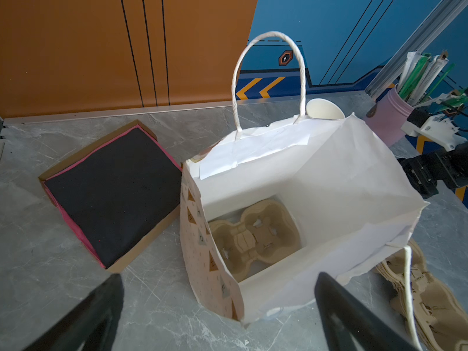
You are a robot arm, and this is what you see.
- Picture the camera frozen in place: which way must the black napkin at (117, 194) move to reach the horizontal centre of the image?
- right
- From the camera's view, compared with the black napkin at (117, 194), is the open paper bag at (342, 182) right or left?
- right
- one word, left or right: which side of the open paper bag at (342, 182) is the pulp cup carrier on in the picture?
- left
